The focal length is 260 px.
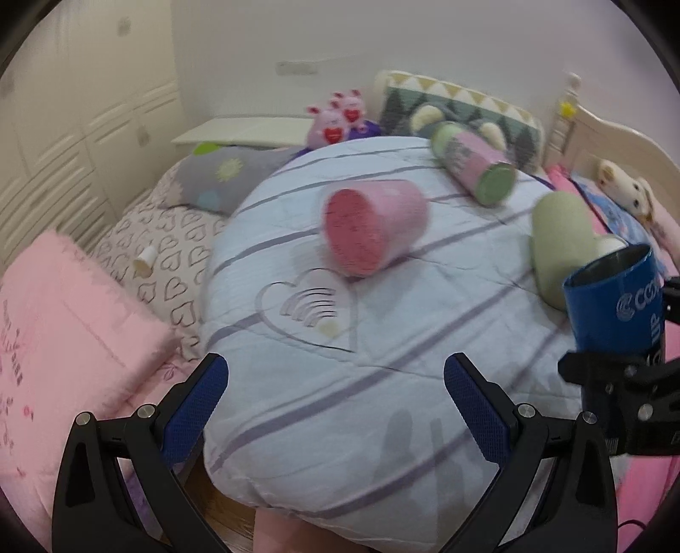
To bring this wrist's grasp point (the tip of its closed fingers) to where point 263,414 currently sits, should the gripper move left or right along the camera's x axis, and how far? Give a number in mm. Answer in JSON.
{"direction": "left", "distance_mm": 38}

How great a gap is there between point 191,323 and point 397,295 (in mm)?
625

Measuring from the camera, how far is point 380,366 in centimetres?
14.4

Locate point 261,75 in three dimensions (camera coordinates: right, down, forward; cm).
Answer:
(-39.4, -111.2, 106.2)

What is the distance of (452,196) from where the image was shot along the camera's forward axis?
0.274 metres

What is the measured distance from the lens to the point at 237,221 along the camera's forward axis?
0.230m

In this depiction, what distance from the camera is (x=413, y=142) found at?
0.378m

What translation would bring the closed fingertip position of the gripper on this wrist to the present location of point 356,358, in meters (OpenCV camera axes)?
(0.013, 0.011, 0.016)

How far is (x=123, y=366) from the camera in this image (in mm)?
327

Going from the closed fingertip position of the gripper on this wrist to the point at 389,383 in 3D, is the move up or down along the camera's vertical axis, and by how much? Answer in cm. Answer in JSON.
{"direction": "down", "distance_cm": 2.3}

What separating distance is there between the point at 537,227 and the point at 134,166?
1.889 m

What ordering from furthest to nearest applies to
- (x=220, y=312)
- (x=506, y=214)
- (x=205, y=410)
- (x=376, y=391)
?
(x=506, y=214) → (x=220, y=312) → (x=376, y=391) → (x=205, y=410)

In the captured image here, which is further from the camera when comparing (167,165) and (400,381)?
(167,165)

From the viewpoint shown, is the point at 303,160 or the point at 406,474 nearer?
the point at 406,474

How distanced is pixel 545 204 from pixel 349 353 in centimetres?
23.8

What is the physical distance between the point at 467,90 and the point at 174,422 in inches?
48.33

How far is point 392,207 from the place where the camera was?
15.4 centimetres

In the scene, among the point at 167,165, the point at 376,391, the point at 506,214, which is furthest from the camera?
the point at 167,165

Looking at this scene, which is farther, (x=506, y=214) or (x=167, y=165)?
(x=167, y=165)

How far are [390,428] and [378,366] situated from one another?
3.7 centimetres

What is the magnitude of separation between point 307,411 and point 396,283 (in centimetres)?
10.6

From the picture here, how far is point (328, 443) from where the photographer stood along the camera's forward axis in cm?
11.5

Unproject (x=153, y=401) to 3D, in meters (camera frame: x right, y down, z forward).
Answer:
(-0.325, 0.218, 0.351)

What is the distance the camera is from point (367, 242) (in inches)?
6.26

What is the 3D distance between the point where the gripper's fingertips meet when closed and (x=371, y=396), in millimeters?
35

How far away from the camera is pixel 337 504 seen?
9.3 centimetres

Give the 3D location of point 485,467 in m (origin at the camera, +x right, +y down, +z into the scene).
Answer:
(0.085, 0.105, 0.100)
